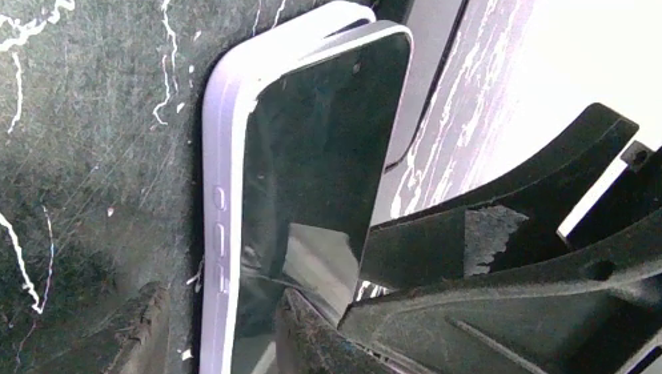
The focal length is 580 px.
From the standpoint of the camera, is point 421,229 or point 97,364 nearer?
point 97,364

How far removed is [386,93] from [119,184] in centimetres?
9.1

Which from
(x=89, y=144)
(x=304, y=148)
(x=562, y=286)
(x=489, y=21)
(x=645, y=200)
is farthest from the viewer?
(x=489, y=21)

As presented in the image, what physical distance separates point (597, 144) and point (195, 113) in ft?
0.523

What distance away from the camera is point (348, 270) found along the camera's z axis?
0.723 feet

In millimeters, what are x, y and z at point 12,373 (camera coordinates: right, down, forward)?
(-69, 40, 113)

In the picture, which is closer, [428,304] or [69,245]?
[69,245]

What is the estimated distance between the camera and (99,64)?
105 millimetres

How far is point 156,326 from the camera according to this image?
11.5 centimetres

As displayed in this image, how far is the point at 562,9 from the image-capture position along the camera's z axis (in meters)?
0.701

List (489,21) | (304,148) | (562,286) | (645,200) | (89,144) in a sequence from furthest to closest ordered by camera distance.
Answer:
(489,21) > (645,200) > (562,286) > (304,148) > (89,144)

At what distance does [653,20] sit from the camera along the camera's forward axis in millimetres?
677

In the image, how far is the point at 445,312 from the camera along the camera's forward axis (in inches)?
7.63

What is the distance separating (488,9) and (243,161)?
0.920 feet

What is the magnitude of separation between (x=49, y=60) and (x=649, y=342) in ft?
0.591

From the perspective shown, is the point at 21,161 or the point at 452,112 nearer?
the point at 21,161

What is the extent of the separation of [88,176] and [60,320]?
0.035 m

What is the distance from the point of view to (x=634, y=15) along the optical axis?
0.682 m

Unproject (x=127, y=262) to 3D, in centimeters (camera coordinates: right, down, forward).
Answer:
(-5.0, 1.9, 13.6)

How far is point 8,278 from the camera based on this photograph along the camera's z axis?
0.103m

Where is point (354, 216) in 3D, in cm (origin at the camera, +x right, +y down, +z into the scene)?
(0.8, 1.0, 20.3)

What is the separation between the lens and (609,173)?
0.247m

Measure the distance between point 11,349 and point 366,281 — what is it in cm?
15.8
